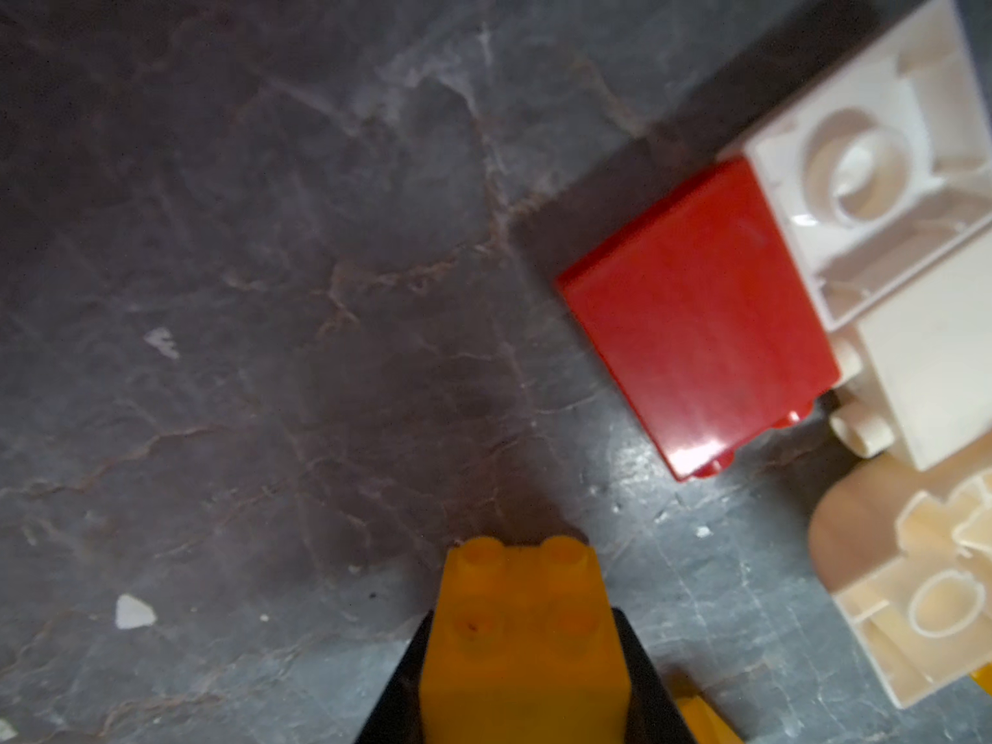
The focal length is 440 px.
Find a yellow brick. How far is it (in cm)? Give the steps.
Location: (524, 685)
Edges: (425, 657), (623, 657)
Size in the image = 623 − 425 = 198 px
Actual size ≈ 3.2 cm
Depth = focal length × actual size ÷ size in the image = 440 × 3.2 ÷ 198 = 7.1 cm
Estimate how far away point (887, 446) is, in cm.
8.2
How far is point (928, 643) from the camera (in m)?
0.081
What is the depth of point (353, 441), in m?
0.086
